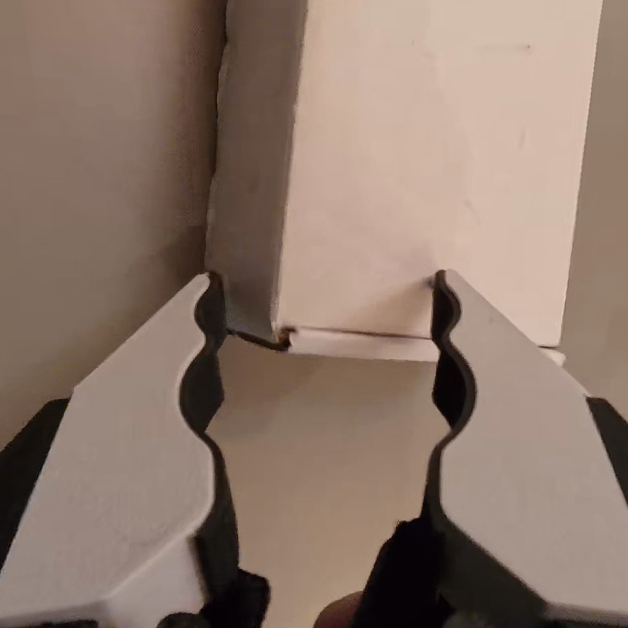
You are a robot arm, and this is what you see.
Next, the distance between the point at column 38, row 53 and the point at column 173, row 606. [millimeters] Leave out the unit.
141
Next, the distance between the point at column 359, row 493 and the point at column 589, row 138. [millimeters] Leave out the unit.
199
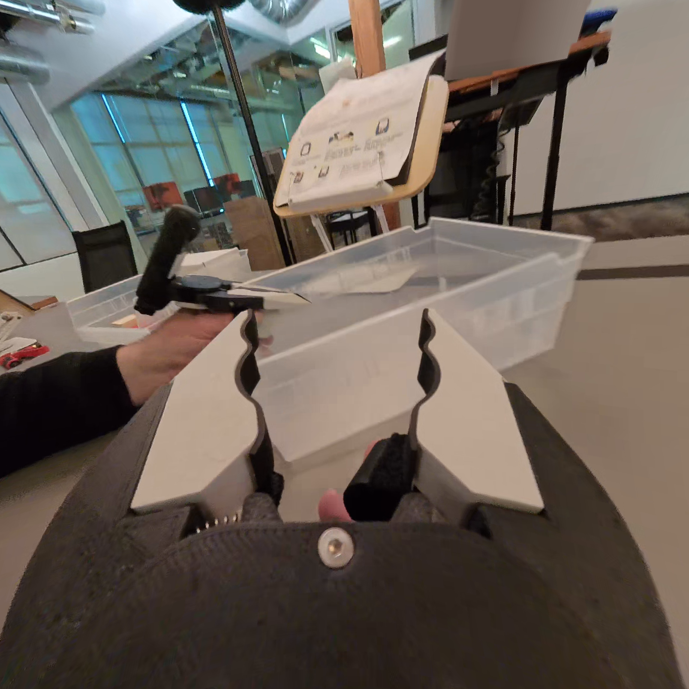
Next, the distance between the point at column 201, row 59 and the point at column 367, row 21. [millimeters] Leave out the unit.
3347
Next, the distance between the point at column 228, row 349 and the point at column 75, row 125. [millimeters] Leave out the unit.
6010
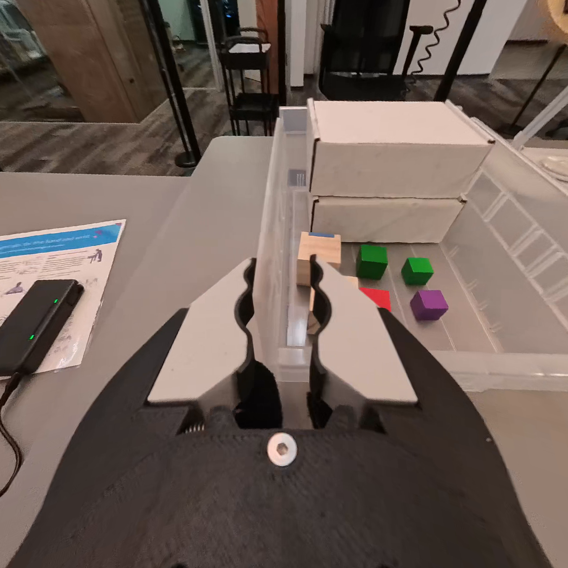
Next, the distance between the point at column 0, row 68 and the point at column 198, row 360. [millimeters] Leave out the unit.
5751
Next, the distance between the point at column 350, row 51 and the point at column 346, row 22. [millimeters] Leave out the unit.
140
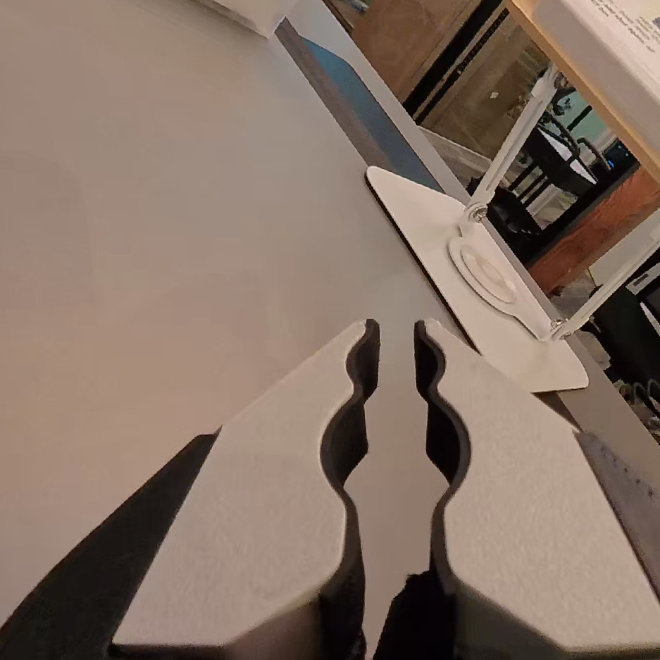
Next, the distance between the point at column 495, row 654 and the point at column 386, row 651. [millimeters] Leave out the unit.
132
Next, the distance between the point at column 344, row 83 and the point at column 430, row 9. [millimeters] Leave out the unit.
3130
